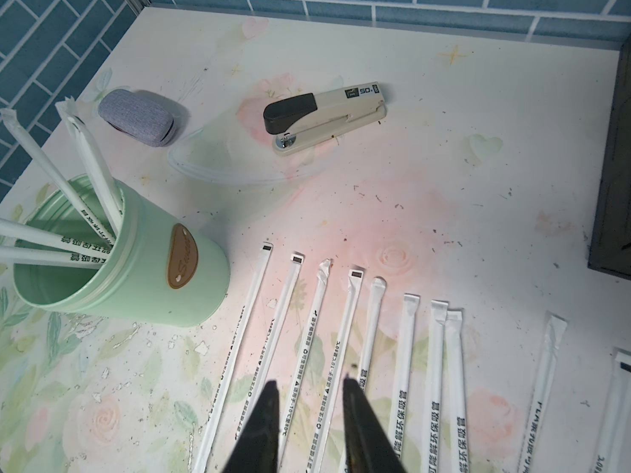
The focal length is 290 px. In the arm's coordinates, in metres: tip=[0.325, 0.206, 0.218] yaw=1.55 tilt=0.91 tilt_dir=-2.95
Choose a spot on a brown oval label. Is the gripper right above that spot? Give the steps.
Brown oval label: at (181, 270)
Spot straight below the gripper: (360, 374)
Error right in the image ≈ -0.152 m
Error up in the image ≈ 0.082 m
Image right, in the arm's axes = (cos(yaw), sin(yaw)) = (cos(1.55), sin(1.55)) = (0.021, 1.000)
Image up, in the arm's axes = (-sin(yaw), cos(yaw)) = (-1.000, 0.021)
Move = error right × image right + error up × image up = -0.152 × (0.021, 1.000) + 0.082 × (-1.000, 0.021) = (-0.085, -0.150) m
New position = tip + move = (0.325, 0.206) + (-0.085, -0.150) = (0.240, 0.056) m
Length of the move = √((-0.085)² + (-0.150)²) = 0.172 m
Lined up (within 0.02 m)? 0.172 ≥ 0.02, so no
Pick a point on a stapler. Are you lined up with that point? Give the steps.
Stapler: at (303, 119)
Spot straight below the gripper: (360, 374)
Error right in the image ≈ -0.045 m
Error up in the image ≈ 0.263 m
Image right, in the arm's axes = (cos(yaw), sin(yaw)) = (cos(1.55), sin(1.55)) = (0.021, 1.000)
Image up, in the arm's axes = (-sin(yaw), cos(yaw)) = (-1.000, 0.021)
Move = error right × image right + error up × image up = -0.045 × (0.021, 1.000) + 0.263 × (-1.000, 0.021) = (-0.264, -0.039) m
New position = tip + move = (0.325, 0.206) + (-0.264, -0.039) = (0.061, 0.167) m
Length of the move = √((-0.264)² + (-0.039)²) = 0.267 m
Lined up (within 0.02 m)? 0.267 ≥ 0.02, so no
